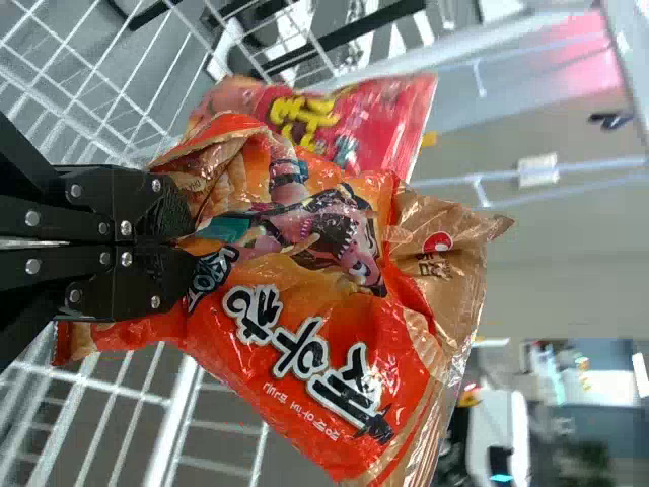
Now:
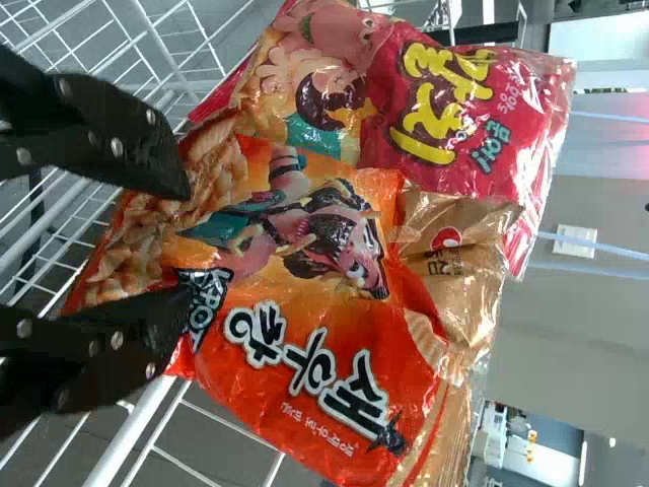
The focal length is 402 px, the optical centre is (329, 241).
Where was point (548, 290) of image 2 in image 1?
[527, 224]
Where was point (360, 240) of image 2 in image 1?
moved
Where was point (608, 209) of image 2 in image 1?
[558, 132]
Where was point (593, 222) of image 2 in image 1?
[549, 148]
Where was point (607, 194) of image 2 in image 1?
[553, 119]
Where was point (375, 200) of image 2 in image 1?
moved
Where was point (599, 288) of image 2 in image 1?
[571, 206]
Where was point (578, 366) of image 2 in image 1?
[577, 282]
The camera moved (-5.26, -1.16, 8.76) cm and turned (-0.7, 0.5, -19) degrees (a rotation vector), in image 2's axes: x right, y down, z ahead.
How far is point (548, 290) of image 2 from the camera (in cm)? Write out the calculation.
In image 1: (527, 224)
Lens distortion: small
Without the rotation = (527, 224) rotated by (0.7, -0.5, 19) degrees = (518, 284)
Parallax in x = 518 − 548 = -30 px
Pixels from centre = 518 − 329 = 189 px
Depth = (focal length × move right − pixels from centre × move ahead) / parallax = (402 × (-5.26) − 189 × 8.76) / (-30) = (-2114.52 − 1655.64) / (-30) = -3770.16 / (-30) = 125.7 cm
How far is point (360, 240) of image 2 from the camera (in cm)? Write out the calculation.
In image 1: it moved, so can't triangulate
Depth by eye ≈ 17.3 cm
